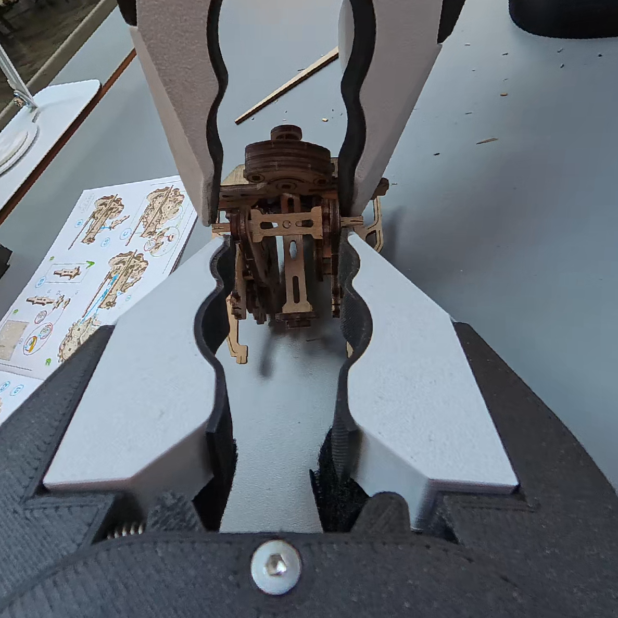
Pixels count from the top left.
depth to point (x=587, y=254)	15.3 cm.
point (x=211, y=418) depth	7.4 cm.
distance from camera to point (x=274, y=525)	15.5 cm.
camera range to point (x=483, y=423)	7.5 cm.
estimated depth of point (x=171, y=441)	7.0 cm.
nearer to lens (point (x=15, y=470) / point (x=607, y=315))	Point (x=15, y=470).
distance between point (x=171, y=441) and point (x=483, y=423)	5.3 cm.
